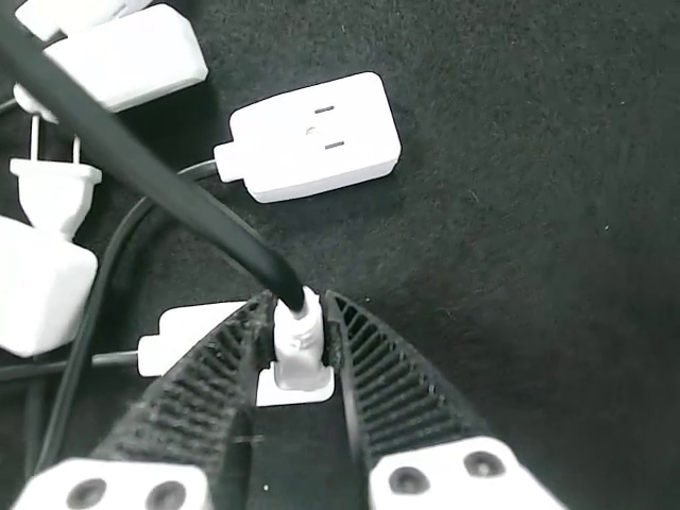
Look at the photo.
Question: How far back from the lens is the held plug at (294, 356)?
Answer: 12.0 cm.

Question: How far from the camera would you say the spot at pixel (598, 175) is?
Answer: 16.3 cm.

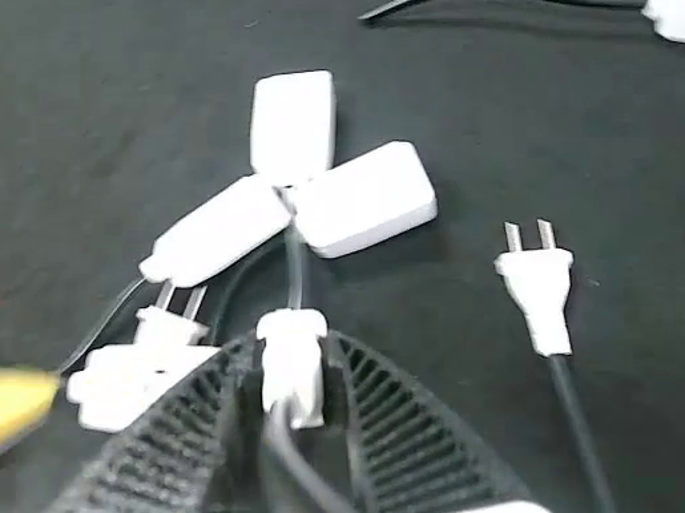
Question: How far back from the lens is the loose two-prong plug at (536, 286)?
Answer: 21.7 cm.

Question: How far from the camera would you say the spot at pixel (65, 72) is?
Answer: 29.4 cm.

